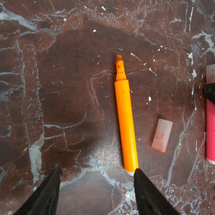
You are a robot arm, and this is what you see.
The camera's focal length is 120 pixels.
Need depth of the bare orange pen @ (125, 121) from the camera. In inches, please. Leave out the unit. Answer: 5.1
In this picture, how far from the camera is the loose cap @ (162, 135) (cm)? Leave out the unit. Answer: 15.1
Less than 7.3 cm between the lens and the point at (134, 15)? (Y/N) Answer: N
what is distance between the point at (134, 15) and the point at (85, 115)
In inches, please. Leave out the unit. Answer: 4.8
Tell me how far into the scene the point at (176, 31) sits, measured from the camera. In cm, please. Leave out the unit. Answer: 16.8
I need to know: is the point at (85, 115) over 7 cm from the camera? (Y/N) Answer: Y
